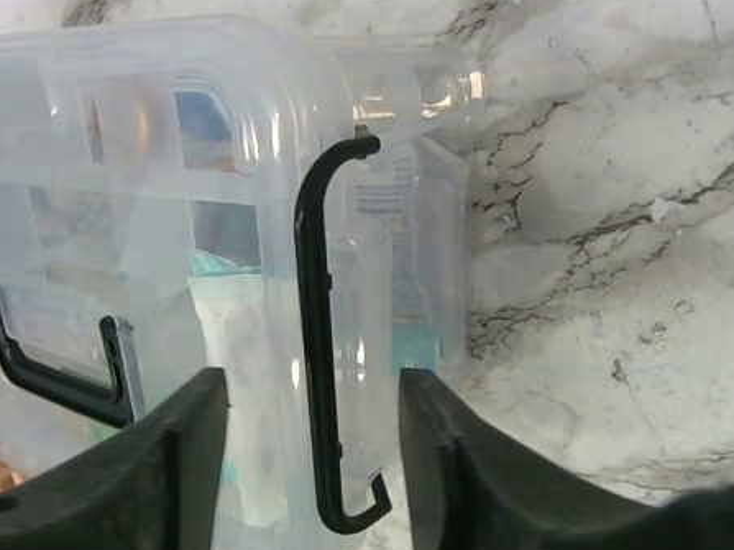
Query: Is the distance from the camera to the spot at pixel x=559, y=373 smaller than the distance from the camera to the spot at pixel x=302, y=365? Reply YES or NO.
Result: NO
Query: Give an estimate of the distance between the kit at x=61, y=150 and the spot at pixel x=302, y=365. In centimetres, please. A rough figure will do.
Result: I'd say 9 centimetres.
Query: Depth of the kit at x=61, y=150 from the viewer? In centimetres, please. A rough figure will do.
Result: 18 centimetres from the camera.
